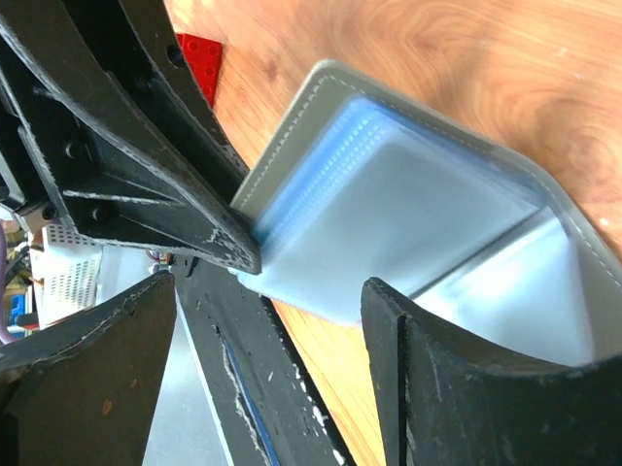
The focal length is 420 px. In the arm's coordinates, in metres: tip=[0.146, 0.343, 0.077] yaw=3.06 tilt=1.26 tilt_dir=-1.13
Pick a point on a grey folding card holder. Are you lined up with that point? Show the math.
Grey folding card holder: at (384, 194)
Spot straight below the gripper: (297, 280)
Gap right in the image ≈ 0.042 m
Gap up in the image ≈ 0.026 m
Image right, in the arm's axes = (cos(yaw), sin(yaw)) = (cos(3.06), sin(3.06)) = (-0.997, 0.082)
Image up, in the arm's axes = (-sin(yaw), cos(yaw)) = (-0.082, -0.997)
Move = gap right × image right + gap up × image up = 0.042 × (-0.997, 0.082) + 0.026 × (-0.082, -0.997) = (-0.044, -0.022) m
Target = tip + move = (0.146, 0.343) + (-0.044, -0.022) = (0.102, 0.321) m
Distance to move = √((-0.044)² + (-0.022)²) = 0.049 m
Lined up (within 0.02 m)? 0.049 ≥ 0.02, so no
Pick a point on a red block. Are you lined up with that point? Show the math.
Red block: at (201, 49)
Spot straight below the gripper: (297, 280)
Gap right in the image ≈ -0.176 m
Gap up in the image ≈ 0.182 m
Image right, in the arm's axes = (cos(yaw), sin(yaw)) = (cos(3.06), sin(3.06)) = (-0.997, 0.082)
Image up, in the arm's axes = (-sin(yaw), cos(yaw)) = (-0.082, -0.997)
Move = gap right × image right + gap up × image up = -0.176 × (-0.997, 0.082) + 0.182 × (-0.082, -0.997) = (0.161, -0.196) m
Target = tip + move = (0.146, 0.343) + (0.161, -0.196) = (0.307, 0.147) m
Distance to move = √(0.161² + (-0.196)²) = 0.254 m
Lined up (within 0.02 m)? 0.254 ≥ 0.02, so no
